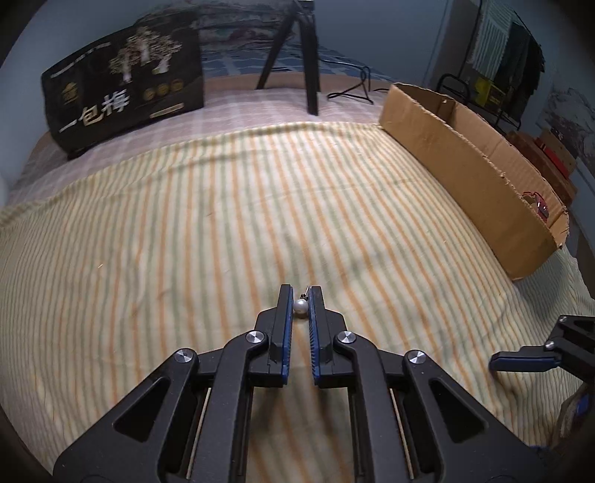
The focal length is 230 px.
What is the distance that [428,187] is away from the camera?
0.641 feet

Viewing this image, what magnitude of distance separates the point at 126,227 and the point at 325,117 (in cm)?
25.5

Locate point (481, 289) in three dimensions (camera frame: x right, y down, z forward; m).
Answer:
(0.143, 0.042, 0.133)

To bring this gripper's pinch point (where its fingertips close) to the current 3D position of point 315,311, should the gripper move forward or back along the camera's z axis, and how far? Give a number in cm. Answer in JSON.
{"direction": "back", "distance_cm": 3.4}

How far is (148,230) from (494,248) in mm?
288

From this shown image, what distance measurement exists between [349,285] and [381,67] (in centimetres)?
195.6

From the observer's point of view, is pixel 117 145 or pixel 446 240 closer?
pixel 446 240

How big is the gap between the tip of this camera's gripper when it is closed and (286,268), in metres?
0.017

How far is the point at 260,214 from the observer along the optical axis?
0.154m

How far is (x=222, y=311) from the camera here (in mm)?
112

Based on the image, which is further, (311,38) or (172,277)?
(311,38)

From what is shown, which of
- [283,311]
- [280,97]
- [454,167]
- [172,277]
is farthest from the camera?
[280,97]

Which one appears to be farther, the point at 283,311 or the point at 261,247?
the point at 261,247

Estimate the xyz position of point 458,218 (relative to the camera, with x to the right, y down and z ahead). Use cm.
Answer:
(14.9, -1.5, 17.5)

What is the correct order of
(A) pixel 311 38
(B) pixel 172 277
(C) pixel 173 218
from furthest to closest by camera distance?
(A) pixel 311 38
(C) pixel 173 218
(B) pixel 172 277

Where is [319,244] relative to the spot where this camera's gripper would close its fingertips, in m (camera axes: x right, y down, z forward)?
(0.013, -0.029, 0.012)

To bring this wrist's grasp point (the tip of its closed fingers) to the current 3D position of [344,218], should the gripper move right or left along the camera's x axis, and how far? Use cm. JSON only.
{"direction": "right", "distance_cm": 3.3}

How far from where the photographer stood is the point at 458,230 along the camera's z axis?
0.542 ft

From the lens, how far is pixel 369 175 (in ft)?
0.637

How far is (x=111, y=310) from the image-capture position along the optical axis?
0.098 metres

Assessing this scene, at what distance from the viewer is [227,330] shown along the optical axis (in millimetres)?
107

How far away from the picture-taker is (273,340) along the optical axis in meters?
0.079

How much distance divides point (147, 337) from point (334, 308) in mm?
105

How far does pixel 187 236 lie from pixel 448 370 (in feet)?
0.610

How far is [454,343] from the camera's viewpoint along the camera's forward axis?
109 mm

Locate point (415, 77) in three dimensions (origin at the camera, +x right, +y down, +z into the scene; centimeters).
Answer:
(103.8, -139.4, 146.7)
